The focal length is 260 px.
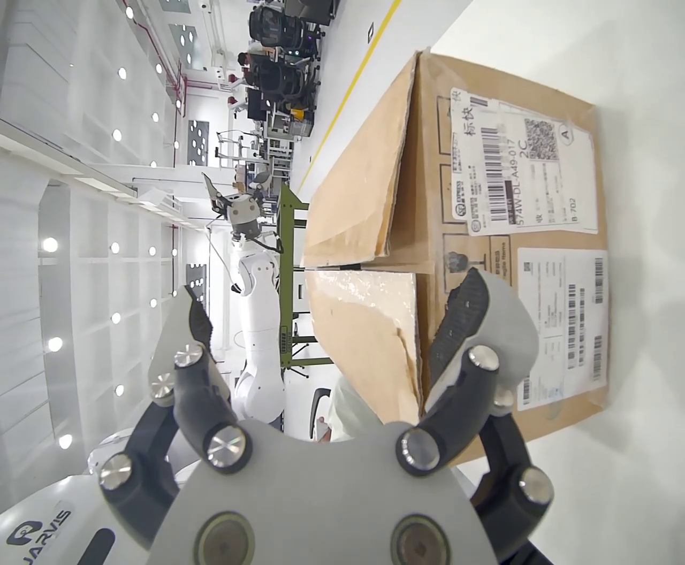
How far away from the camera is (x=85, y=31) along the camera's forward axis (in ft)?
10.797

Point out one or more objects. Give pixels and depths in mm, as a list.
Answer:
- box (482,241): 157 mm

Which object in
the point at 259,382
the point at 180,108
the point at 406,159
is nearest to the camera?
the point at 406,159

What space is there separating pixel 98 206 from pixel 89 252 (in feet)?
2.950

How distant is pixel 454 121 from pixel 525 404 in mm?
199

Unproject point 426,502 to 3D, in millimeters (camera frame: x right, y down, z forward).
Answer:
(20, 48, 50)

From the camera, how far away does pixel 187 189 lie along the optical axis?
5467mm

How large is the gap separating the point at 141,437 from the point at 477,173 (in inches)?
8.01

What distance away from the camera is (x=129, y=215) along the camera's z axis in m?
5.440

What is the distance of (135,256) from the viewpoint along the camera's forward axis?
5668 millimetres

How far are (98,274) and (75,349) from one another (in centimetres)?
138.5

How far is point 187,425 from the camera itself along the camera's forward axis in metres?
0.063

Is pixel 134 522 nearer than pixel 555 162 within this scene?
Yes

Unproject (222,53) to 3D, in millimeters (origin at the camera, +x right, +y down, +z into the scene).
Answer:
(-2203, -4426, 4910)

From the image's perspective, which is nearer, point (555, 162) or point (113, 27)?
point (555, 162)

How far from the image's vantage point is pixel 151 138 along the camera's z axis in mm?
5385

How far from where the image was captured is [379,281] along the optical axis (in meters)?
0.197

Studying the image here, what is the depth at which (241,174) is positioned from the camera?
5.082 metres
